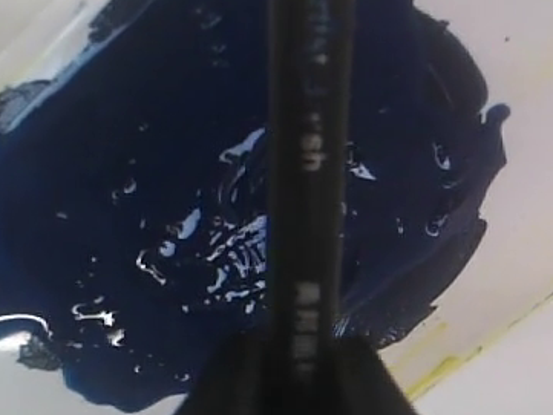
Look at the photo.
Input: What's the z-distance of the brush at (305, 124) from the camera (millimeters)? Just the number.
Output: 93
Input: Guess how far the wet blotch at (202, 201) is from the lens. [millimeters] Just the number.
Output: 199
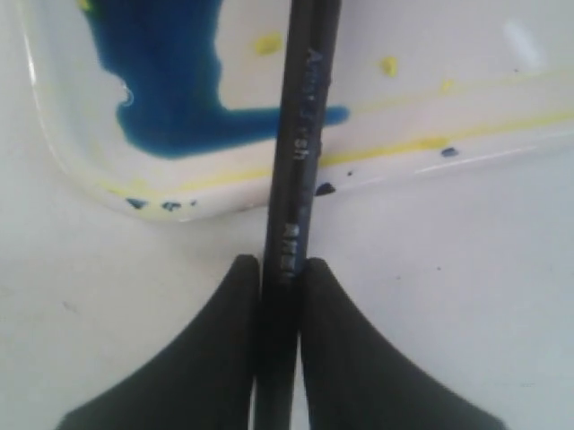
Input: What's the z-distance of the tray at (404, 98) from the camera (millimeters)? Just the number.
Output: 133
Input: Guess how far the brush at (300, 135) is from the lens. [millimeters] Just the number.
Output: 97
